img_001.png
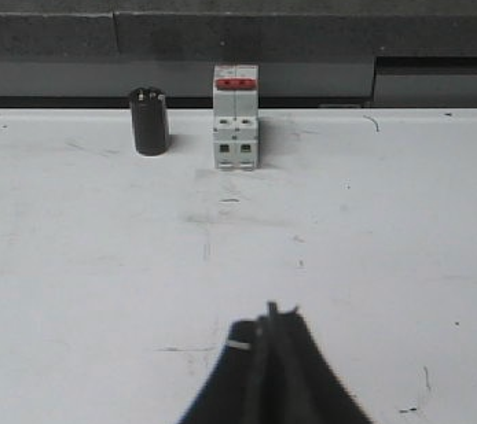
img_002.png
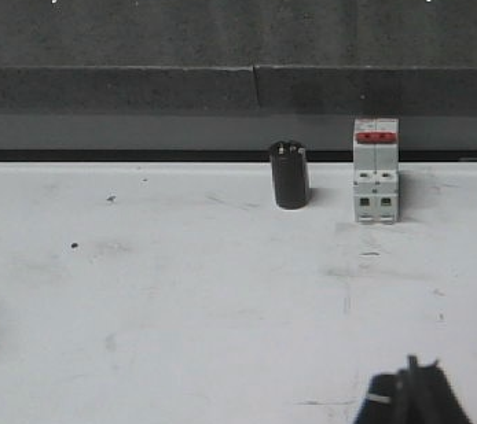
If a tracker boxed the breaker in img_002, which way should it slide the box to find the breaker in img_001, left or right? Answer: left
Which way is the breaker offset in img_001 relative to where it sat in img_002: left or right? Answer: left
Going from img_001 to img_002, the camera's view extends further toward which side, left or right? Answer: left
